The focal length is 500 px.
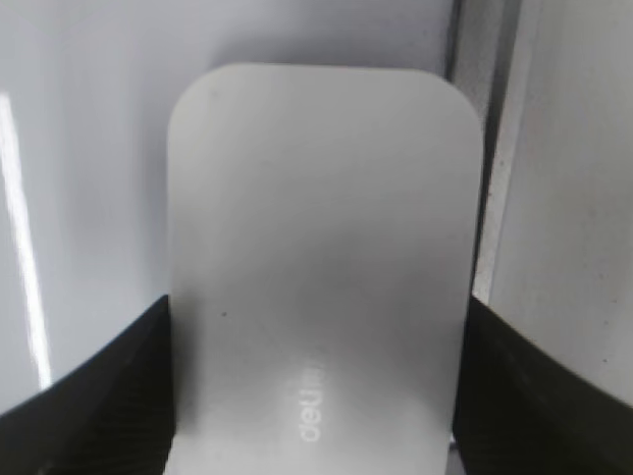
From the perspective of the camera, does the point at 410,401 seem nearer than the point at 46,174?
Yes

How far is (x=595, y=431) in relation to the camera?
6.7 centimetres

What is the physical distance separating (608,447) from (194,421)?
0.246 feet

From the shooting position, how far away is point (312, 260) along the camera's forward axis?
9.8cm

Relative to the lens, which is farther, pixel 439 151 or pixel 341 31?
pixel 341 31

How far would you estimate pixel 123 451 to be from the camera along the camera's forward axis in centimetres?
8.0

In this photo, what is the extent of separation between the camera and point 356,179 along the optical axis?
0.096 meters

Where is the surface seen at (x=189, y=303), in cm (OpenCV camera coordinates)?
(-2.5, 1.3, 10.1)

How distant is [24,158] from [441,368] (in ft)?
0.378

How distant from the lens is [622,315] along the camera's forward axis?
5.74 inches

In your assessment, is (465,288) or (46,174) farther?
(46,174)

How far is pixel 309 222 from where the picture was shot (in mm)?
97

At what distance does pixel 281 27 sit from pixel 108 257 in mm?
77

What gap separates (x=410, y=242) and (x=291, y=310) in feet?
0.089

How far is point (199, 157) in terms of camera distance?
0.096 m

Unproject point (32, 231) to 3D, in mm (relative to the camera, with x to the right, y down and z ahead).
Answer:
(-77, -2, 137)

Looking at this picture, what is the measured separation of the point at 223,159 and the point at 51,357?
96 millimetres

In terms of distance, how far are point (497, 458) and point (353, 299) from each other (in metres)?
0.037

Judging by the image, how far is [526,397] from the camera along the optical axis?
7.8cm

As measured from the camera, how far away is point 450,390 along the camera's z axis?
0.106m

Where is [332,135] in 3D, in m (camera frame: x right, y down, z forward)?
(0.003, -0.020, 0.095)
